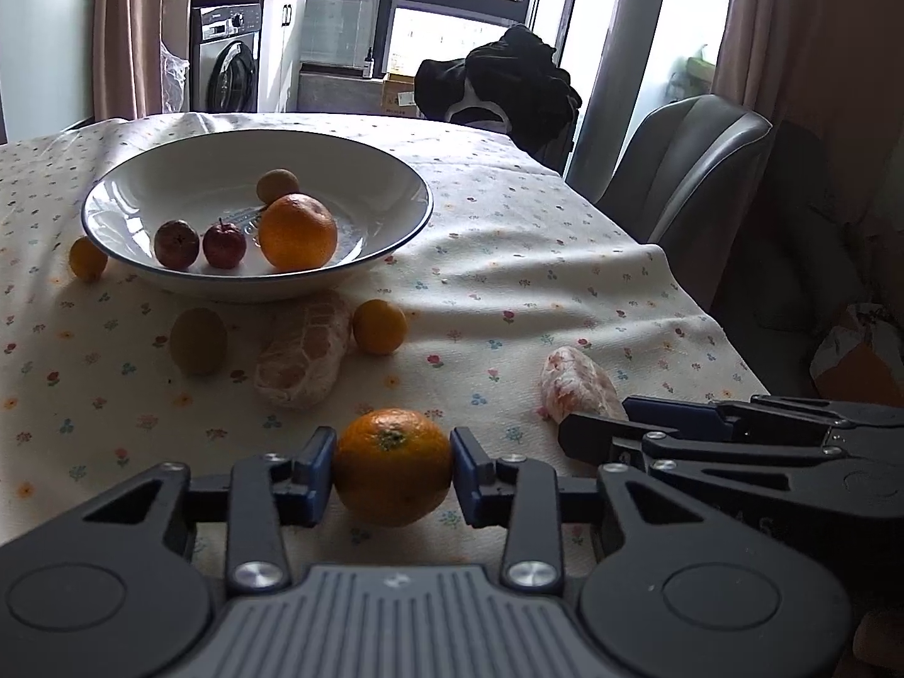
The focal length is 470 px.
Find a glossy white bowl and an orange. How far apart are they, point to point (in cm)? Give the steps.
Glossy white bowl: pixel (401, 183), depth ~ 29.7 cm
Orange: pixel (393, 463), depth ~ 12.4 cm
Difference across the image ~ 13.0 cm
Depth difference = 29.7 - 12.4 = 17.3 cm
Distance = sqrt(difference across the image**2 + depth difference**2) = sqrt(13.0**2 + 17.3**2) = 21.6 cm
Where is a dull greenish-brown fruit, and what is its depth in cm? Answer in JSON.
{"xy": [199, 340], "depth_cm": 18.5}
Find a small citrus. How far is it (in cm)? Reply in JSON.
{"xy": [379, 327], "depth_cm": 20.9}
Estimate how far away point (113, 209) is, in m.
0.240
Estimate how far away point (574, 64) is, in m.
1.556
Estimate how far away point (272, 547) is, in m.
0.066
